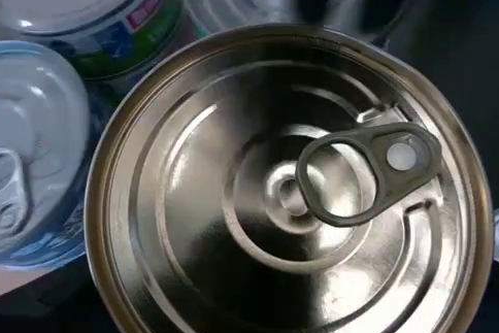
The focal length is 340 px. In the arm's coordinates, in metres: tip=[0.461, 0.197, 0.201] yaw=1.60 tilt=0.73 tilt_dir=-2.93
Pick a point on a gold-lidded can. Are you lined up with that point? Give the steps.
Gold-lidded can: pixel (284, 198)
Going straight down, the gripper lands at: (275, 238)
Offset right in the image ≈ 0.006 m
Offset up in the image ≈ 0.001 m
Image right, in the arm's axes = (cos(yaw), sin(yaw)) = (cos(1.60), sin(1.60)) = (-0.029, 1.000)
Image up, in the arm's axes = (-sin(yaw), cos(yaw)) = (-1.000, -0.029)
Move = offset right × image right + offset up × image up = 0.006 × (-0.029, 1.000) + 0.001 × (-1.000, -0.029) = (-0.001, 0.006) m
New position = tip + move = (0.461, 0.197) + (-0.001, 0.006) = (0.460, 0.203) m
Length of the move = √((-0.001)² + 0.006²) = 0.006 m
Lined up (within 0.02 m)? 0.006 < 0.02, so yes
